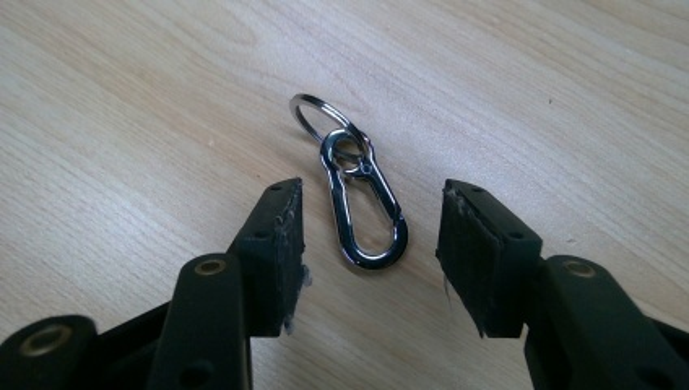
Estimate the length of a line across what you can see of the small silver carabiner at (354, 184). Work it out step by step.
Physical size ≈ 6.0 cm
Edge pixels: (325, 103), (384, 265)
Size in pixels = sqrt((384 - 325)^2 + (265 - 103)^2) = 172 px
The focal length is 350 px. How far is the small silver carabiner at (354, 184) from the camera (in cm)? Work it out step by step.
Distance from the camera = focal length * physical size / size in pixels = 350 * 6.0 / 172 = 12.2 cm
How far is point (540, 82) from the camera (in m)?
0.131
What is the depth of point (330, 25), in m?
0.131
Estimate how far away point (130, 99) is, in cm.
12.5
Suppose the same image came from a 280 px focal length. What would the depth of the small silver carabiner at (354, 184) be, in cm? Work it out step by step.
Distance from the camera = focal length * physical size / size in pixels = 280 * 6.0 / 172 = 9.8 cm
